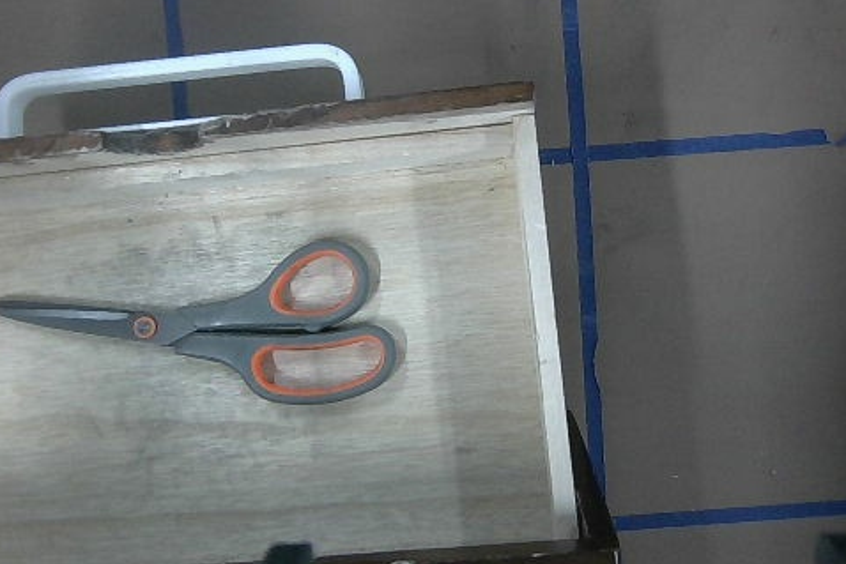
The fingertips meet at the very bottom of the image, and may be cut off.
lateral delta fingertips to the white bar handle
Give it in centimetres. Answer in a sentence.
Compared with the fingertips, the white bar handle sits off to the side by 15.4 cm to the left.
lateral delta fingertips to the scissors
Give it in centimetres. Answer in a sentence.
Compared with the fingertips, the scissors sit off to the side by 12.7 cm to the left.
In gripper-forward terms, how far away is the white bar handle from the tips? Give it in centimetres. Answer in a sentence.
In the gripper's forward direction, the gap from the tips to the white bar handle measures 23.4 cm.
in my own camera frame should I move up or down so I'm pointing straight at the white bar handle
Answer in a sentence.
Aiming the end effector at the white bar handle requires, in the camera image, a move up.
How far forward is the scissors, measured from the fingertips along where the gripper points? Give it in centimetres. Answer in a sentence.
The approach depth from the fingertips to the scissors is about 24.8 cm.
